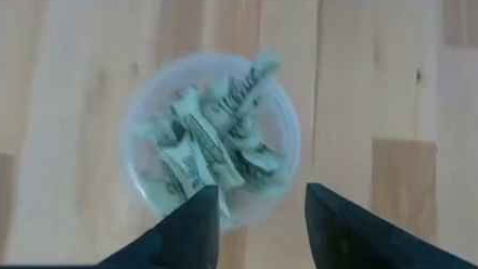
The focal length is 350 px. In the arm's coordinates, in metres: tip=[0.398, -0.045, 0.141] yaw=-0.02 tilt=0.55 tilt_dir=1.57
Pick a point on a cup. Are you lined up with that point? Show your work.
Cup: pixel (209, 141)
Spot straight below the gripper: (254, 205)
Offset right in the image ≈ -0.025 m
Offset up in the image ≈ 0.034 m
Image right, in the arm's axes = (cos(yaw), sin(yaw)) = (cos(-0.02), sin(-0.02)) = (1.000, -0.020)
Image up, in the arm's axes = (-sin(yaw), cos(yaw)) = (0.020, 1.000)
Move = offset right × image right + offset up × image up = -0.025 × (1.000, -0.020) + 0.034 × (0.020, 1.000) = (-0.024, 0.035) m
New position = tip + move = (0.398, -0.045) + (-0.024, 0.035) = (0.374, -0.010) m
Length of the move = √((-0.024)² + 0.035²) = 0.042 m
Lined up (within 0.02 m)? 0.042 ≥ 0.02, so no
